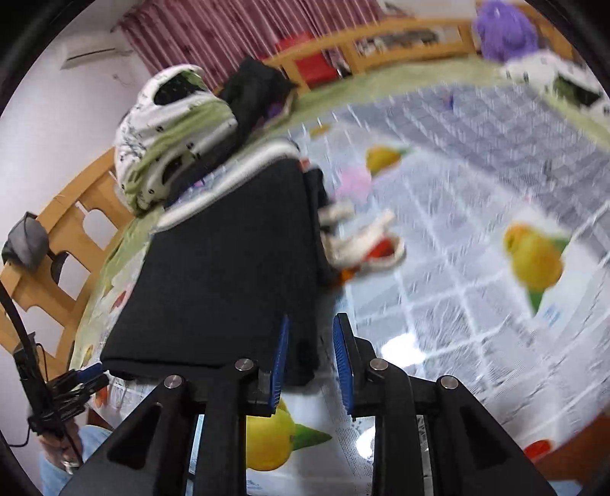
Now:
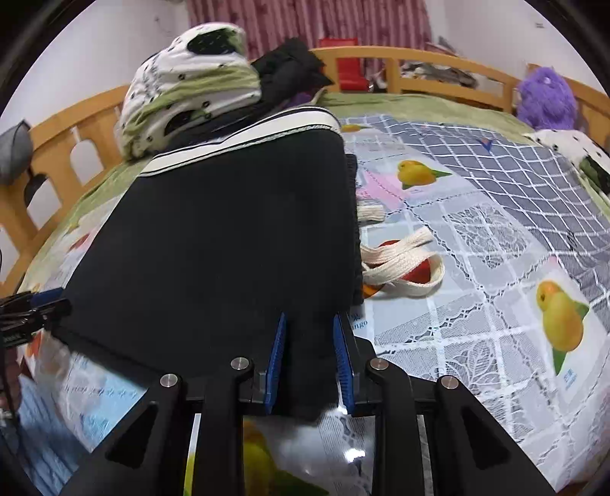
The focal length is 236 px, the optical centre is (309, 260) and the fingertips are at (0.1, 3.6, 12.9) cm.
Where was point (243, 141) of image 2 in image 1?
[229, 187]
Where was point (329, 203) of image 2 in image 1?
[298, 219]
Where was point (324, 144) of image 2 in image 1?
[286, 172]
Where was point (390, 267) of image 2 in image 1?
[362, 251]
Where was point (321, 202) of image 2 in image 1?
[291, 220]
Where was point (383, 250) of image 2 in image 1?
[356, 239]
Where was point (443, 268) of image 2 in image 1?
[405, 241]
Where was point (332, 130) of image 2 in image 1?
[290, 155]
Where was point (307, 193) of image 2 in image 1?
[282, 216]
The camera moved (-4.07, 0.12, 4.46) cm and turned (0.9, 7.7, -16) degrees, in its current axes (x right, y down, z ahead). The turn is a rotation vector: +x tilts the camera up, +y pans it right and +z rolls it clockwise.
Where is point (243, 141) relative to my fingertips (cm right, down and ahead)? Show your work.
Same point in image 1: (229, 187)
Lens distortion: noticeable, but triangulation still works here
Without the rotation = (229, 187) rotated by (-0.9, -7.7, 16) degrees = (217, 163)
Disparity in x = 217 - 243 = -26 px
Pixels from centre = 217 - 309 = -92 px
Depth = (focal length * move right - pixels from centre * move ahead) / disparity = (236 * (-4.07) - (-92) * 4.46) / (-26) = (-960.52 - (-410.32)) / (-26) = -550.2 / (-26) = 21.2 cm
Right of the camera: about -6.8 cm
Down from the camera: about -12.1 cm
Offset = (right, down, depth) - fingertips = (-6.8, -12.1, 21.2) - (0.1, 3.6, 12.9) = (-6.9, -15.7, 8.3) cm
Would the fingertips close on that exact spot? no
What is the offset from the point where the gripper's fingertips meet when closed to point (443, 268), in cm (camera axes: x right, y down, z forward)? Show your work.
Same point in image 1: (405, 241)
Lens distortion: too large to triangulate
Depth: about 14.1 cm
Right of the camera: about 9.1 cm
Down from the camera: about 0.6 cm
Offset = (right, down, depth) - fingertips = (9.1, 0.6, 14.1) - (0.1, 3.6, 12.9) = (9.0, -3.0, 1.2) cm
Would the fingertips close on that exact spot? no
